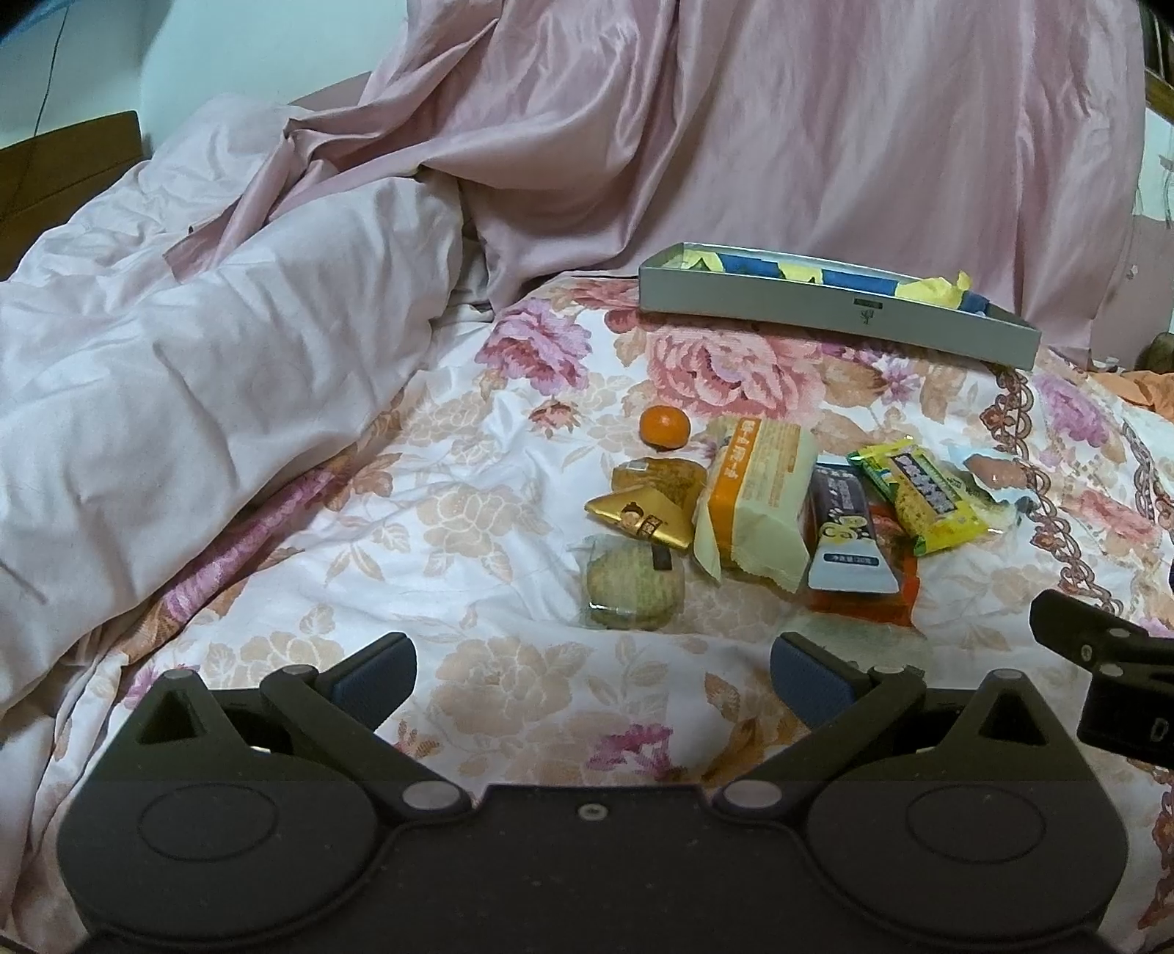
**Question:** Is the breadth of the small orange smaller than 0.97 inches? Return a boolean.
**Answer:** False

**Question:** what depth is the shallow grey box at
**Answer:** 13.2 inches

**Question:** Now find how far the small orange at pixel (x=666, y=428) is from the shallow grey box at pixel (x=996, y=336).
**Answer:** 11.3 inches

